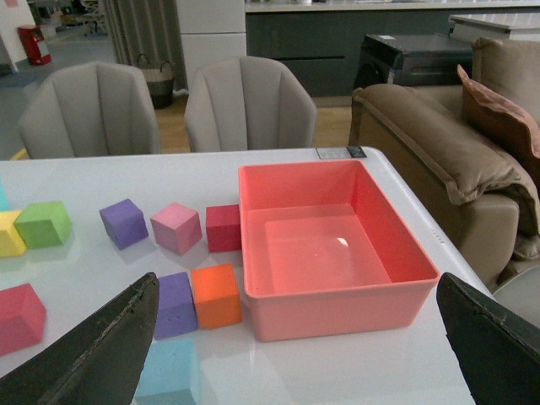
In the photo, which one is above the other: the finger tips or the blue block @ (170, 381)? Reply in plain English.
The finger tips appear above the blue block @ (170, 381) in the photo.
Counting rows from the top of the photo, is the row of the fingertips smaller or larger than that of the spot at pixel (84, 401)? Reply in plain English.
The row number is smaller for the fingertips.
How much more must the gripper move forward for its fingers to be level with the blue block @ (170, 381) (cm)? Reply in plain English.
The approach-axis offset between the TCP and the blue block @ (170, 381) is 13 cm.
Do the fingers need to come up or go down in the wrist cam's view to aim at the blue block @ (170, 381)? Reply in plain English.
For the fingers to point right at the blue block @ (170, 381), the wrist-cam view says move down.
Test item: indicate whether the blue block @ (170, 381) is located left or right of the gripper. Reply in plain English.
The blue block @ (170, 381) is positioned to the gripper's left.
